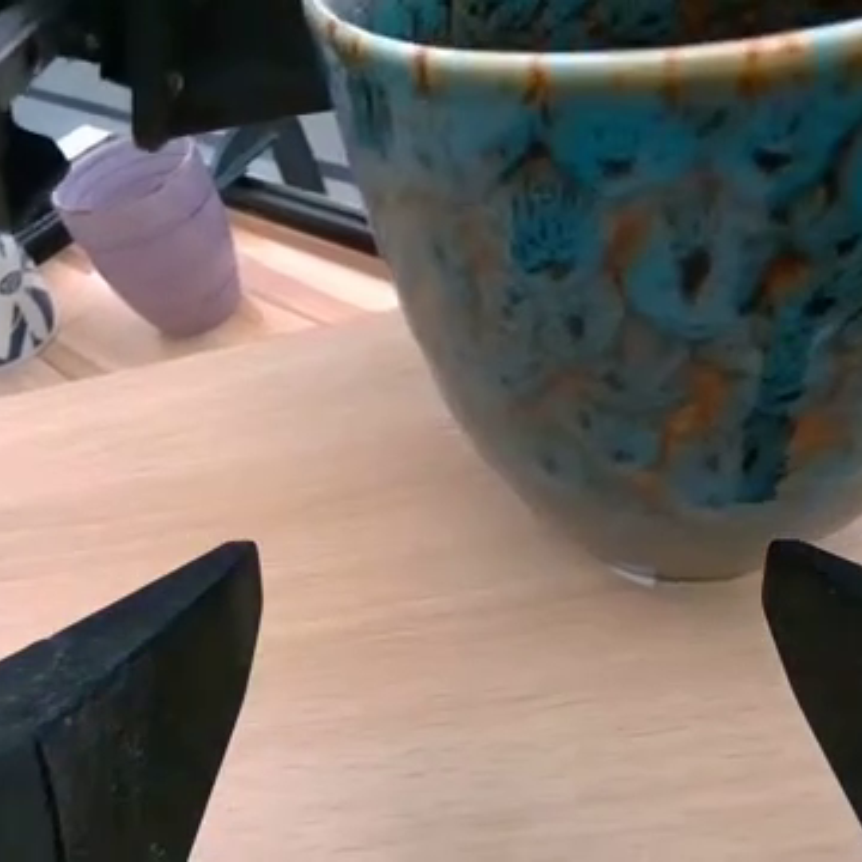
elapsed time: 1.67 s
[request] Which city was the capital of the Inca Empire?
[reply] Cusco was the capital of the Inca Empire.
[request] Give the true size of the lilac mug seen at (156, 228) along its longest axis. Measure in cm.
[reply] approx. 12.7 cm
[request] Jaw opening for the lilac mug seen at (156, 228)? Measure in cm.
[reply] approx. 8.4 cm
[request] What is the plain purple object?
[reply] A cup or tumbler
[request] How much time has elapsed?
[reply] 1.67 s
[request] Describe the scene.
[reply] A glossy, mottled cup stands on a pale wooden surface, close to the two dark tips of a gripper. Behind it on the left are a purple cup and part of a white item with a dark pattern. Black equipment fills the upper left corner.
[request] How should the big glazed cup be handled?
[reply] Grip it gently and keep it upright, since it looks like breakable ceramic.
